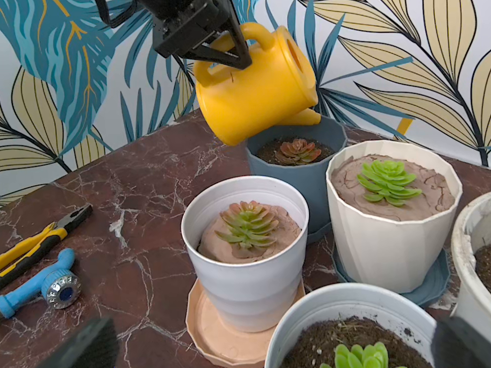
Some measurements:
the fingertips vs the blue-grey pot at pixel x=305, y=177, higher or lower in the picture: lower
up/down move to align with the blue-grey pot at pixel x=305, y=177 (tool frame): 12 cm down
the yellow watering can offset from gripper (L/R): 3 cm left
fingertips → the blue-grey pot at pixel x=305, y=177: 30 cm
